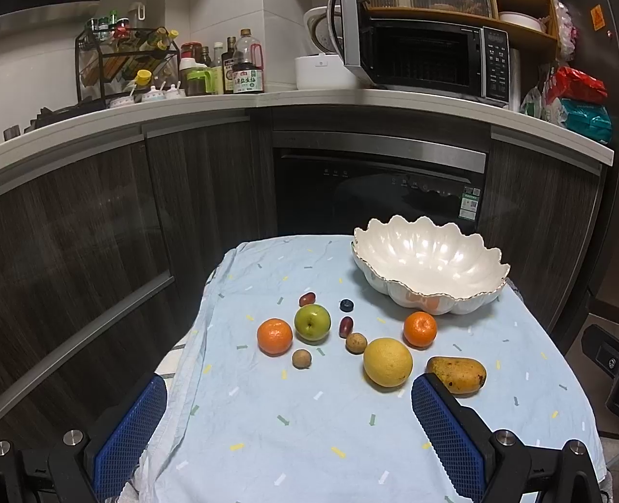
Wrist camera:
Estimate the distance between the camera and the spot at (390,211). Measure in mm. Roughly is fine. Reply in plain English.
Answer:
770 millimeters or so.
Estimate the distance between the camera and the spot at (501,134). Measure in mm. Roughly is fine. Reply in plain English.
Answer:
545 millimeters or so.
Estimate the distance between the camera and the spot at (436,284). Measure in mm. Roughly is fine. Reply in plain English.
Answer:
492 millimeters or so.
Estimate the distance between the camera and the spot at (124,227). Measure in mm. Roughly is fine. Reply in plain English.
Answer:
514 millimeters or so.
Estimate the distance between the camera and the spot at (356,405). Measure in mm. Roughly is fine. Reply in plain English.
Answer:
290 millimeters or so.
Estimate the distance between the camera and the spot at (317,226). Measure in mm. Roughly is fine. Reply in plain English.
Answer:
896 millimeters or so.
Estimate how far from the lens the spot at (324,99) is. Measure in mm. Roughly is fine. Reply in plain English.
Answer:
Estimated at 684 millimeters.
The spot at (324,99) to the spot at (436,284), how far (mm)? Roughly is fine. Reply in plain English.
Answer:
Straight line: 513 millimeters.
